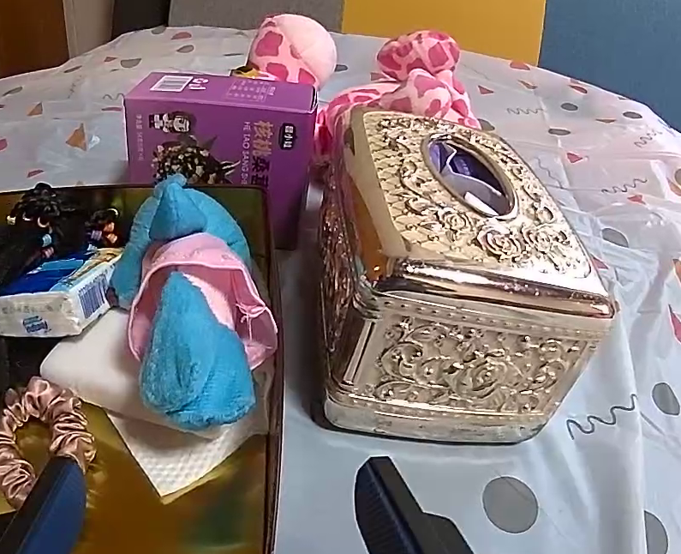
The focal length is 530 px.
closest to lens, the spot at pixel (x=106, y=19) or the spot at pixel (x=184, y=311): spot at pixel (x=184, y=311)
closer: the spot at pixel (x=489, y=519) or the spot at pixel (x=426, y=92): spot at pixel (x=489, y=519)
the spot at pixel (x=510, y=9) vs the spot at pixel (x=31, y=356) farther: spot at pixel (x=510, y=9)
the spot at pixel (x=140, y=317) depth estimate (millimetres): 196
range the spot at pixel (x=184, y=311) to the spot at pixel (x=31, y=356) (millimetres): 113
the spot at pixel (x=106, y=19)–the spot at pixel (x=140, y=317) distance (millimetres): 1452
